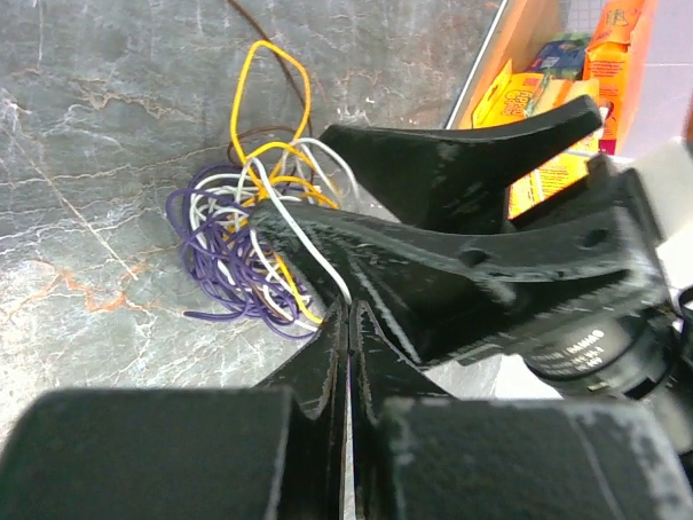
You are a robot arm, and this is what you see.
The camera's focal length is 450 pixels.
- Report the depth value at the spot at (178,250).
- I'd say 8.4in.
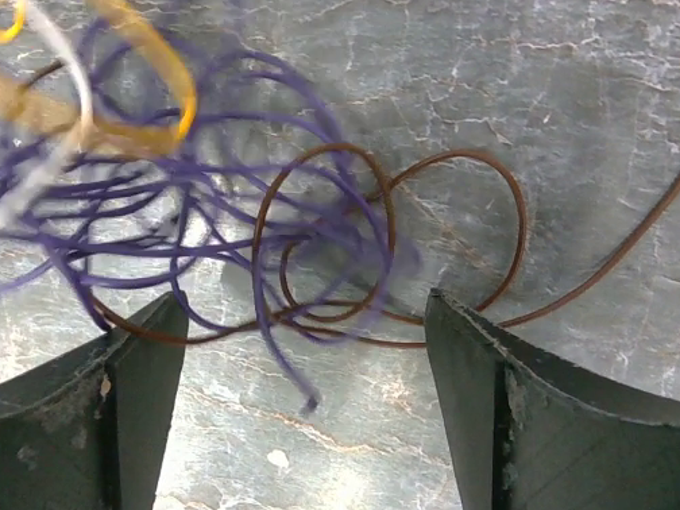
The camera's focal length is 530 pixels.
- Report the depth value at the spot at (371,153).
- I'd say 5.7in.
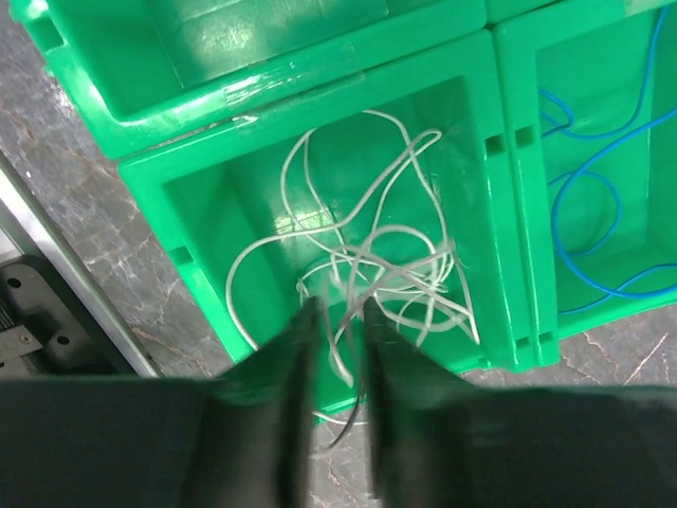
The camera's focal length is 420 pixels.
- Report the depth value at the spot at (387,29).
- I'd say 4.6in.
